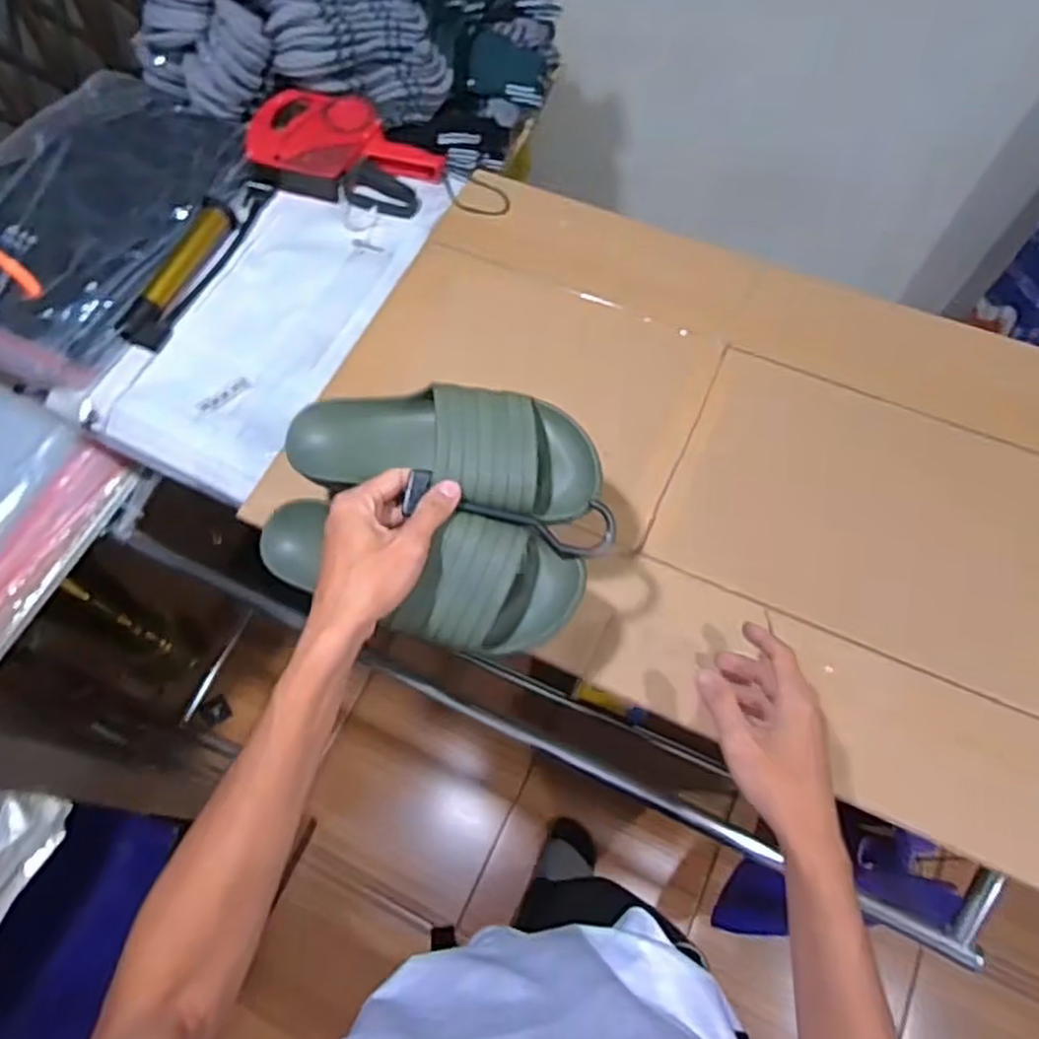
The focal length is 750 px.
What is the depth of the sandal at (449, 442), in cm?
59.7
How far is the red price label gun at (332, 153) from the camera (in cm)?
88.4
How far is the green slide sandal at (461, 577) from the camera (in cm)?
57.9
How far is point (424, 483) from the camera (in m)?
0.56
